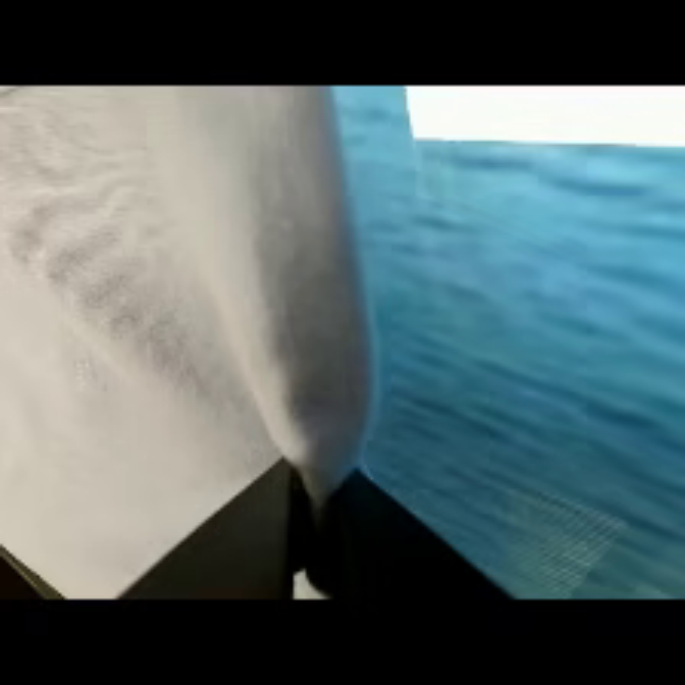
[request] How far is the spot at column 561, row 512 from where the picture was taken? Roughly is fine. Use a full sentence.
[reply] The camera is separated from the spot at column 561, row 512 by 5 inches.
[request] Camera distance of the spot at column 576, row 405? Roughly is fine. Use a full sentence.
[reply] The estimated depth of the spot at column 576, row 405 from the camera is 5 inches.
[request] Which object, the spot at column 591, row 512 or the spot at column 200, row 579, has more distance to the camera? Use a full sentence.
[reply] Between the spot at column 591, row 512 and the spot at column 200, row 579, the one lying at greater depth is the spot at column 591, row 512.
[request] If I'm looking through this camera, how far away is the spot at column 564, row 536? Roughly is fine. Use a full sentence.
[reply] The range from the camera to the spot at column 564, row 536 is 5 inches.
